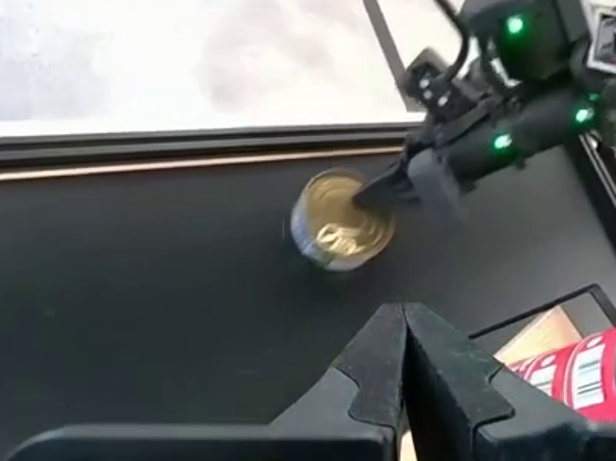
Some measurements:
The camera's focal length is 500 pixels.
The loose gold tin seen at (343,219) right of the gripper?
No
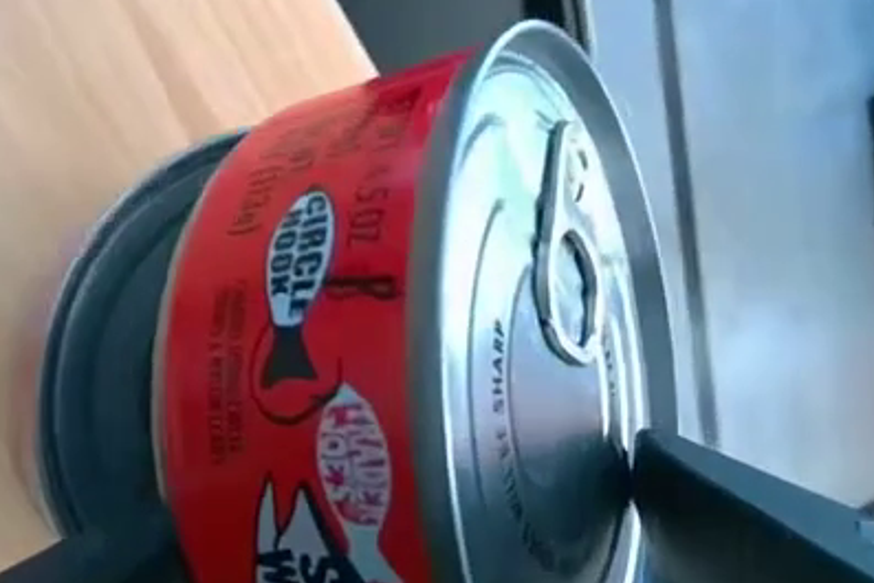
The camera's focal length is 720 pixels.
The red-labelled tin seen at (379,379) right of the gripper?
No
